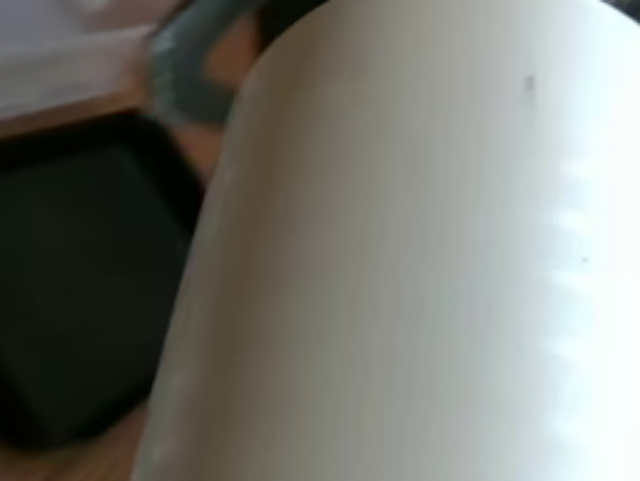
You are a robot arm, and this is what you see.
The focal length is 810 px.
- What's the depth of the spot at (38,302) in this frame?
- 21.6 in
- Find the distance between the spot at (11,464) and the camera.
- 18.9 in
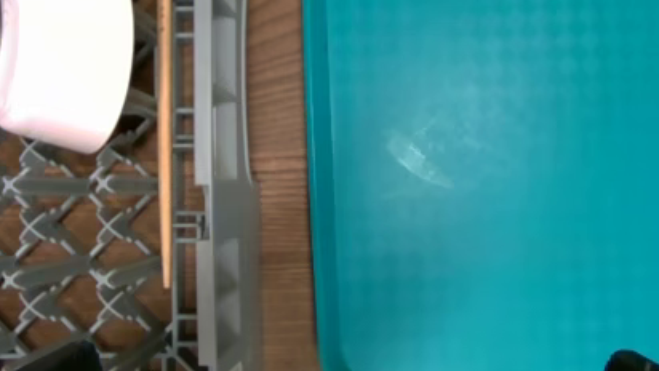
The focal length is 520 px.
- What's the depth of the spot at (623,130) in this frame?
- 14.3 in
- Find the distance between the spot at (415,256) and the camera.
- 14.5 in
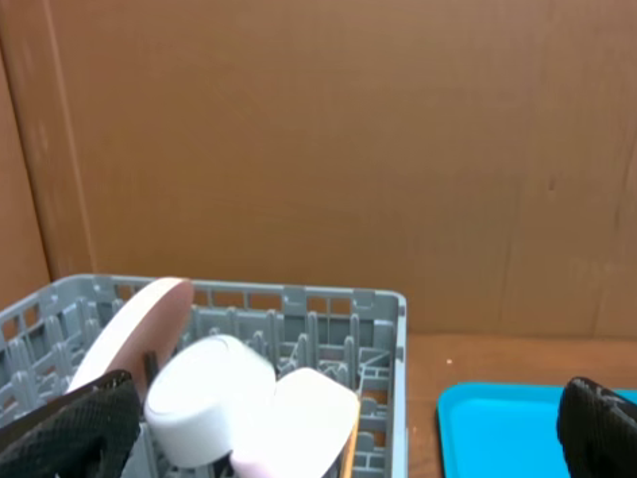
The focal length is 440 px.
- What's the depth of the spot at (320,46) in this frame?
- 22.3 in
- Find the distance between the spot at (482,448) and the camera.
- 17.4 in
